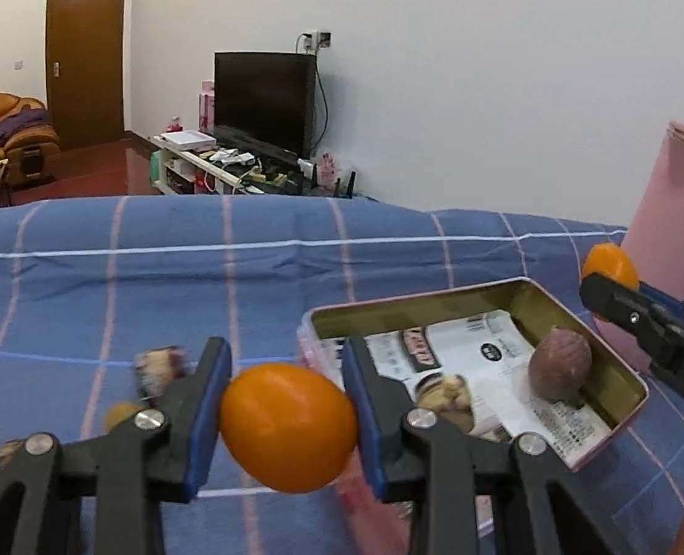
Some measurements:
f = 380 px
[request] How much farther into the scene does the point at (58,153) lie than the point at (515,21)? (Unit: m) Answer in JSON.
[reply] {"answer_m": 1.41}
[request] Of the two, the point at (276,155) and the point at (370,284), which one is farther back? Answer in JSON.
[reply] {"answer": "point at (276,155)"}
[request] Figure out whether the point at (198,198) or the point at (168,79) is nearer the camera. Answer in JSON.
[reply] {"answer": "point at (198,198)"}
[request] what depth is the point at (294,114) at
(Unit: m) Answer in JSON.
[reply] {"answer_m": 1.47}
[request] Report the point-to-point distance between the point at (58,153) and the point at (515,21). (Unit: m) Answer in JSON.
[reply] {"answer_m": 3.17}
